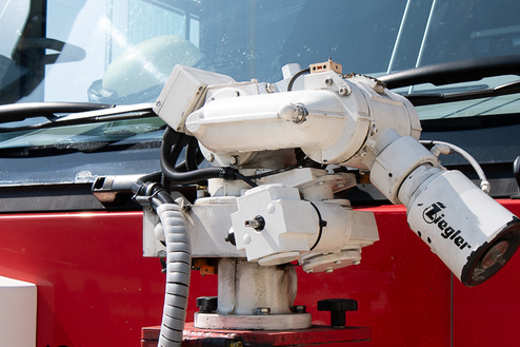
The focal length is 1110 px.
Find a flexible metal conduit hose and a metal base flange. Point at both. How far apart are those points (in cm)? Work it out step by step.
Flexible metal conduit hose: pixel (172, 325), depth ≈ 189.5 cm
Metal base flange: pixel (253, 322), depth ≈ 196.5 cm
Difference in the image plane ≈ 13.5 cm
Depth difference = 196.5 - 189.5 = 7.0 cm
Total distance = √(difference in the image plane² + depth difference²) = √(13.5² + 7.0²) = 15.2 cm
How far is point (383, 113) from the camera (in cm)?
196.3
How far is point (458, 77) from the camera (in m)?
2.216
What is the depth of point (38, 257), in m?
2.488
